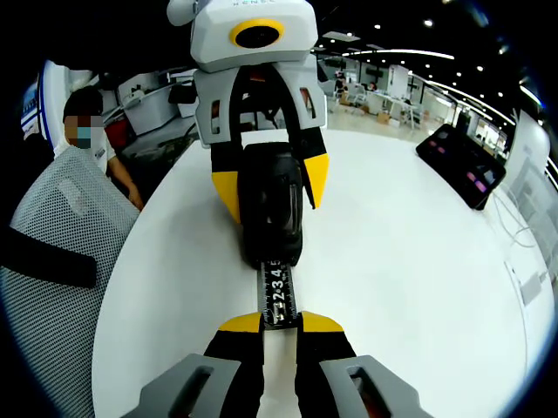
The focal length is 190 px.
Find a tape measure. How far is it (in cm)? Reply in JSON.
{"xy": [277, 306], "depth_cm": 12.3}
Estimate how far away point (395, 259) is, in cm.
15.8
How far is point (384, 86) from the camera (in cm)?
337.0
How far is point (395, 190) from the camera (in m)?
0.238
